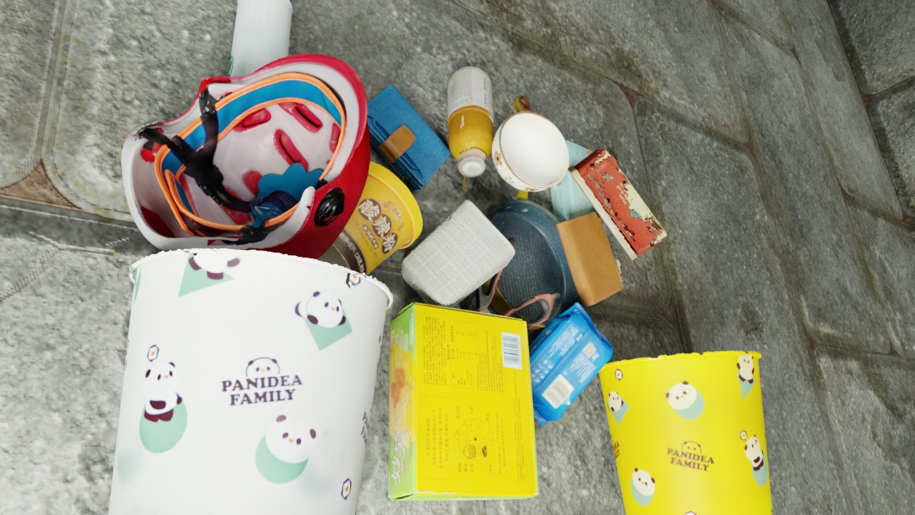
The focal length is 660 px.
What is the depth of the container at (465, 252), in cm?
81.6
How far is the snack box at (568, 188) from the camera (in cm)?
108.9
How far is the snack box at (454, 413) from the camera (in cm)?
75.5
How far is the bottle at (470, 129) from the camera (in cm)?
95.5
